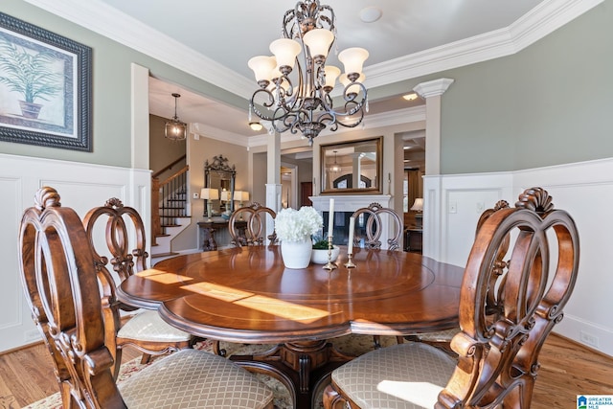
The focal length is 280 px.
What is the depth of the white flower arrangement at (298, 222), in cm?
137.3
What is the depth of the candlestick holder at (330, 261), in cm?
149.2
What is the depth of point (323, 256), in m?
1.577
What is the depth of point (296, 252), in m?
1.447
